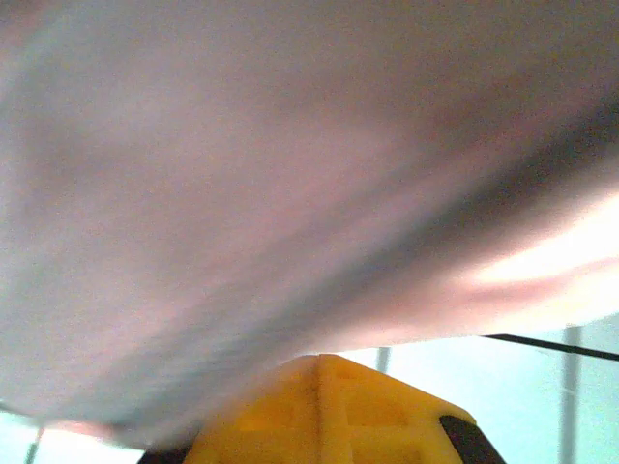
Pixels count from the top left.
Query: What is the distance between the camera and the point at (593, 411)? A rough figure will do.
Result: ~20 centimeters
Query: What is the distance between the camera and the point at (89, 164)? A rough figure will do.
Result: ~21 centimeters
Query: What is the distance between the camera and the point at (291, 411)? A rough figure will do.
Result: ~7 centimeters
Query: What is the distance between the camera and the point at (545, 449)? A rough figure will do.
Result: ~20 centimeters
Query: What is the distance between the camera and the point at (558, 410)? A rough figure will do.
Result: ~20 centimeters
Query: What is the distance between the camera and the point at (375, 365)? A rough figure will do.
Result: ~22 centimeters
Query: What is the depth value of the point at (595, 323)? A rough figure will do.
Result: ~21 centimeters
